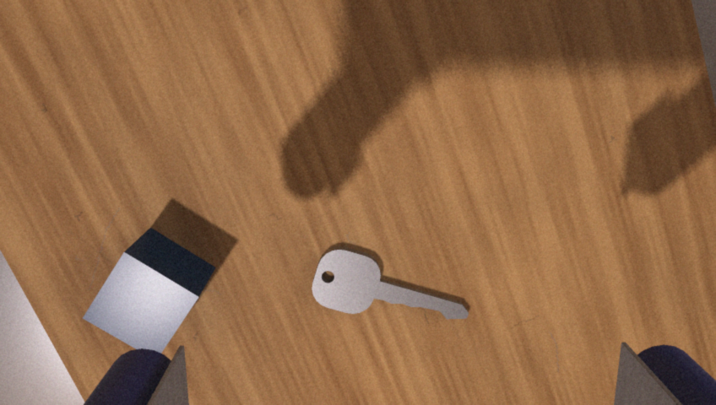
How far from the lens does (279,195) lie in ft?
0.61

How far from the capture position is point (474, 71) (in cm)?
17.8

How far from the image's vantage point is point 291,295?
0.19 m

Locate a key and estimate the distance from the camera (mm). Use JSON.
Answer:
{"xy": [368, 286], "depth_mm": 190}

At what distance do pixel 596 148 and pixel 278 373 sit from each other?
12.3 cm

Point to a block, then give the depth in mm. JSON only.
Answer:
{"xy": [149, 292], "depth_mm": 168}

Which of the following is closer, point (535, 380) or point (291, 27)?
point (291, 27)

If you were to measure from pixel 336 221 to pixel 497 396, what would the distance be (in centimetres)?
8.1

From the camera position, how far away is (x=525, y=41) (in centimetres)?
17.7

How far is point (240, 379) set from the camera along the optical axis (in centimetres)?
20.1

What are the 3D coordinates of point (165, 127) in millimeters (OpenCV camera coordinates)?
(-57, -22, 180)

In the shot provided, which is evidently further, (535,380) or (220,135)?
(535,380)

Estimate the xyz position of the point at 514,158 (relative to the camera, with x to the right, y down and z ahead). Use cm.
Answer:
(4.7, -1.3, 18.5)

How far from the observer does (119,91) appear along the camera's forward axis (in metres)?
0.18

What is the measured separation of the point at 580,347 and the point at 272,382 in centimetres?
10.2

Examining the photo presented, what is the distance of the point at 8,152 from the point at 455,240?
137 mm

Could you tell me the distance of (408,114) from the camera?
0.594 ft

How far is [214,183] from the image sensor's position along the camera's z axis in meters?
0.18
